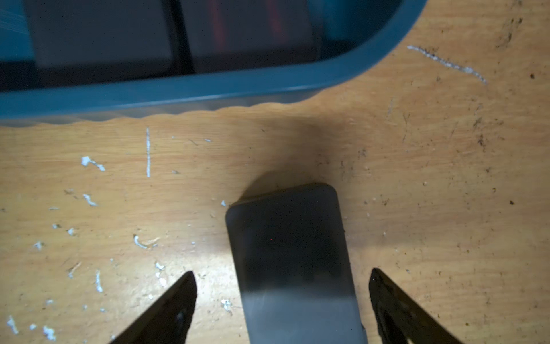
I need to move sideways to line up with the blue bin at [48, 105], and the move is 8 cm to the left.
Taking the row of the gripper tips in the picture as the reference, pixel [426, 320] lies below it.
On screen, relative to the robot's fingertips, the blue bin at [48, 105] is higher.
